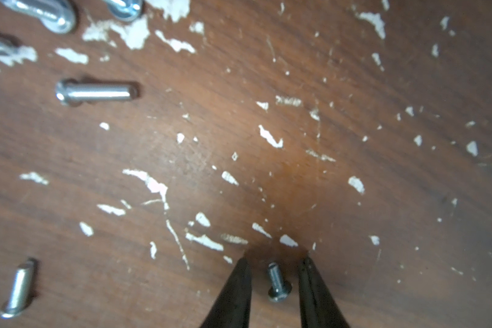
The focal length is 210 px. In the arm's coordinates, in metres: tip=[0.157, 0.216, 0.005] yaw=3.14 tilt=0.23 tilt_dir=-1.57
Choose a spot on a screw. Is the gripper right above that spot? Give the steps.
Screw: at (50, 8)
Where the gripper would land: (273, 272)
Gap right in the image ≈ -0.073 m
Gap up in the image ≈ 0.099 m
Image right, in the arm's axes = (cos(yaw), sin(yaw)) = (cos(3.14), sin(3.14)) = (-1.000, 0.002)
Image up, in the arm's axes = (-sin(yaw), cos(yaw)) = (-0.002, -1.000)
Move = gap right · image right + gap up · image up = -0.073 · (-1.000, 0.002) + 0.099 · (-0.002, -1.000) = (0.073, -0.099) m
New position = tip + move = (0.157, 0.216) + (0.073, -0.099) = (0.230, 0.117) m
Distance to move = √(0.073² + (-0.099)²) = 0.123 m
Lined up (within 0.02 m)? 0.123 ≥ 0.02, so no
